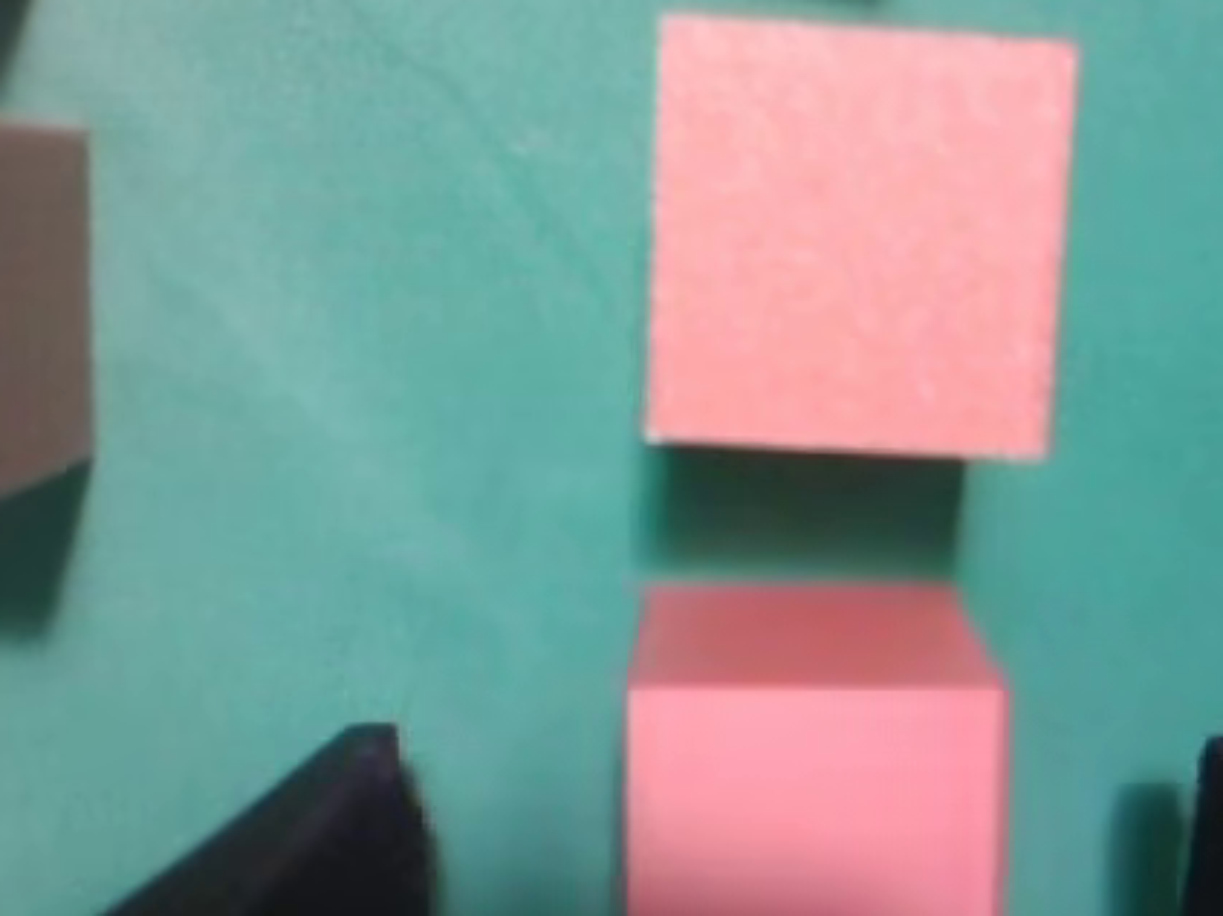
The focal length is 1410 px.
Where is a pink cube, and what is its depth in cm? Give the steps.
Pixel: (808, 859)
Opposite edges: (623, 823), (1004, 823)
Size in the image = 1004 - 623 = 381 px
True size: about 2.9 cm
Distance = focal length * true size / size in the image = 1410 * 2.9 / 381 = 10.7 cm
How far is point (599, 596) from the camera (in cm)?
13.4
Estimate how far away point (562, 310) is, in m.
0.129
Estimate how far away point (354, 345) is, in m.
0.129
